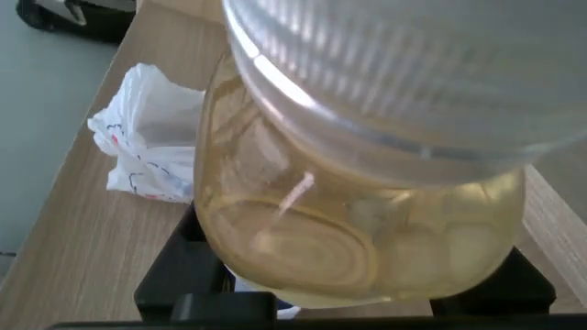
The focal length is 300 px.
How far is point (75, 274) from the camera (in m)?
0.26
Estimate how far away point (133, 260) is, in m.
0.29
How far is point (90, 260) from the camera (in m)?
0.27
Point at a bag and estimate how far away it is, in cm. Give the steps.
Location: (145, 126)
Endpoints: (136, 193), (150, 65)
Span in the image = √((150 − 136)² + (193 − 65)²) = 129 px
True span ≈ 14.5 cm
Depth = focal length × true span / span in the image = 300 × 14.5 / 129 = 33.7 cm
